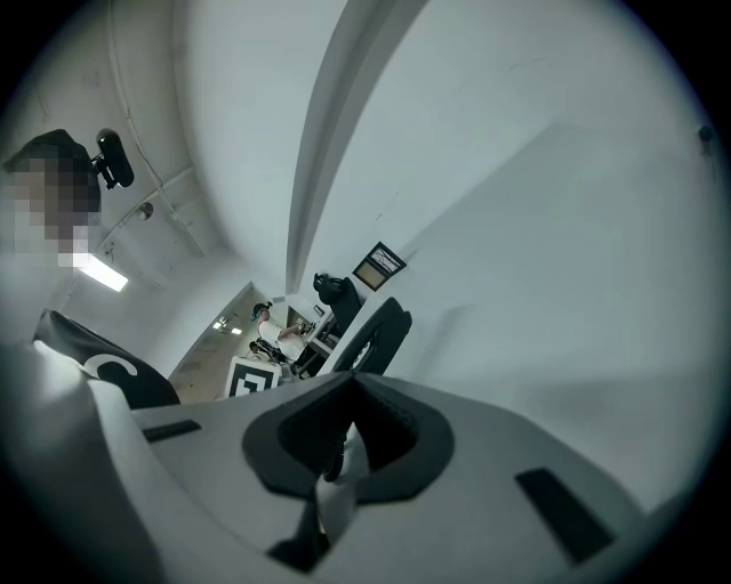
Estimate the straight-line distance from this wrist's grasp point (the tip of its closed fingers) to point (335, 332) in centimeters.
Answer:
187.6

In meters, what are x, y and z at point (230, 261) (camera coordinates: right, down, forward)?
(-2.210, -0.477, 2.452)

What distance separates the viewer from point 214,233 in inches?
84.57

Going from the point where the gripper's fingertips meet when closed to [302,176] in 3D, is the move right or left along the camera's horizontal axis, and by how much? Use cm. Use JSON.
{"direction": "left", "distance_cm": 31.7}

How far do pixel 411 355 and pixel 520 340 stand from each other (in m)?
0.179

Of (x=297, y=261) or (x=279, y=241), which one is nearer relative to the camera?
(x=279, y=241)

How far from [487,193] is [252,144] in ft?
3.778

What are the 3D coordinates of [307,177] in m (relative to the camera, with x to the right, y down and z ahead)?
(-0.308, -0.635, 0.845)

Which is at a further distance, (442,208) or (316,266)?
(316,266)

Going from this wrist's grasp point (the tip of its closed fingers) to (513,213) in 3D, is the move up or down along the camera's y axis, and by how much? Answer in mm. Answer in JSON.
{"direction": "up", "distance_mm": 201}

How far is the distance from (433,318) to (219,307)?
2.989 meters

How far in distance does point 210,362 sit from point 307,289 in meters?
4.021

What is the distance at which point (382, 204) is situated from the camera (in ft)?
2.713

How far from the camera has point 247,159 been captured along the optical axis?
0.798 m

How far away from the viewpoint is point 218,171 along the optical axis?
3.345 ft

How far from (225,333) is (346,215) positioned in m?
4.891

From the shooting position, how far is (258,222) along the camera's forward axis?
1.314 meters

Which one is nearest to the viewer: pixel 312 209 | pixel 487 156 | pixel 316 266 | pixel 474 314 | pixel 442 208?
pixel 474 314

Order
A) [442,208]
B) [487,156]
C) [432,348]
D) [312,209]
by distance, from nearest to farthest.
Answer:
[432,348] < [487,156] < [442,208] < [312,209]

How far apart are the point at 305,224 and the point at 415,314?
116.5 centimetres

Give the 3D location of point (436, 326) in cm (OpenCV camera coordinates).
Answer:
(12.6, 6.2, 27.8)

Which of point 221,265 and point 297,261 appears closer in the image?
point 297,261

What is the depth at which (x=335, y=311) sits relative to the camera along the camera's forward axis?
4.114 feet

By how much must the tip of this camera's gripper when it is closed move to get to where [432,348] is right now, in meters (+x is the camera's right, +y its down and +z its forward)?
(0.115, 0.038, 0.144)

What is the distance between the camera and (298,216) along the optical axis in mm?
1120

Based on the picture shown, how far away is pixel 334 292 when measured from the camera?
41.41 inches

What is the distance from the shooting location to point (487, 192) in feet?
1.354
